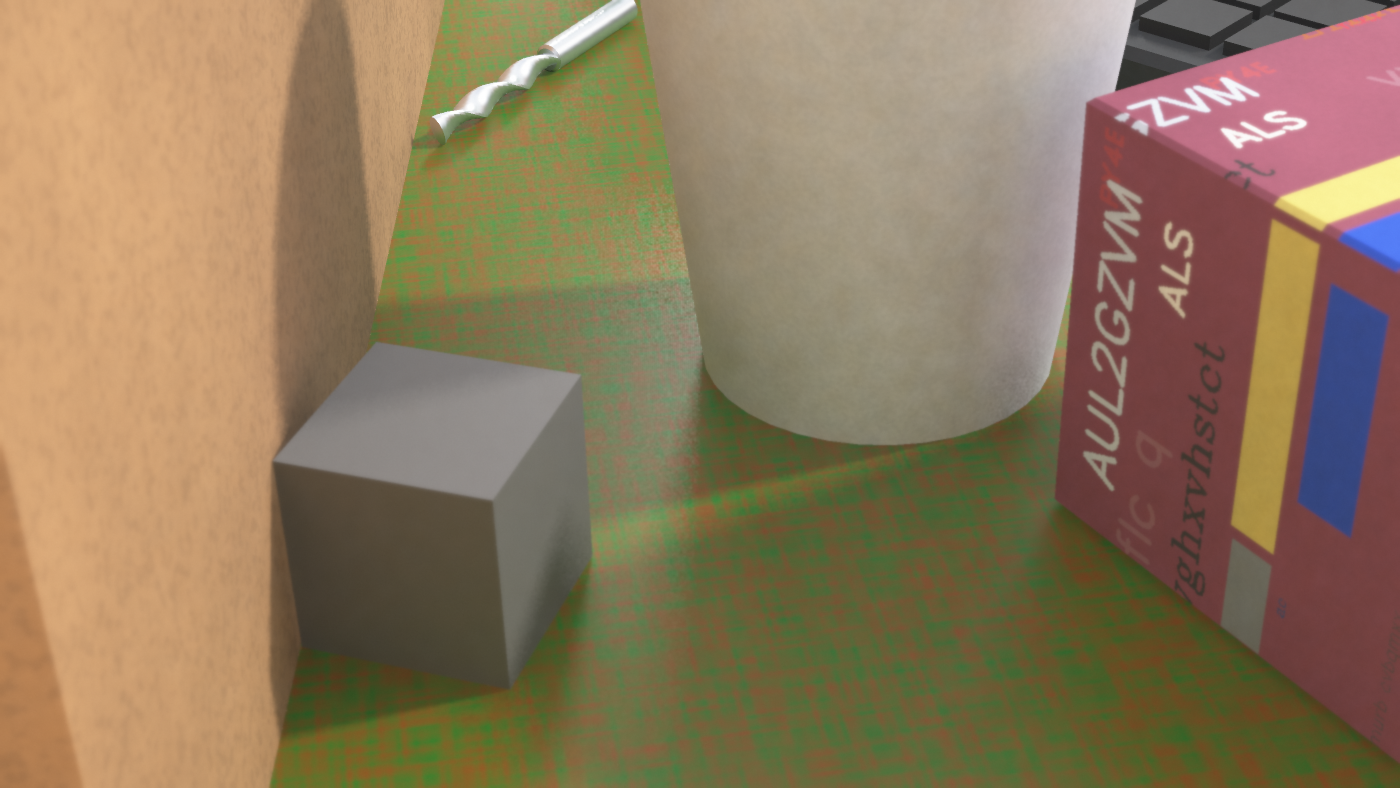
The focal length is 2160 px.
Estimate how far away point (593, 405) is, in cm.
34.4
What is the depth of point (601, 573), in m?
0.307
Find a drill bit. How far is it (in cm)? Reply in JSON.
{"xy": [534, 65], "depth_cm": 44.5}
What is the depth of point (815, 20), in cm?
28.7
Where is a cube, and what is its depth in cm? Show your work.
Pixel: (437, 512)
Edges: (407, 667), (457, 355)
Apparent span = sqrt((457 - 407)^2 + (667 - 355)^2) = 316 px
Actual span: about 4.3 cm
Distance = focal length * actual span / apparent span = 2160 * 4.3 / 316 = 29.4 cm
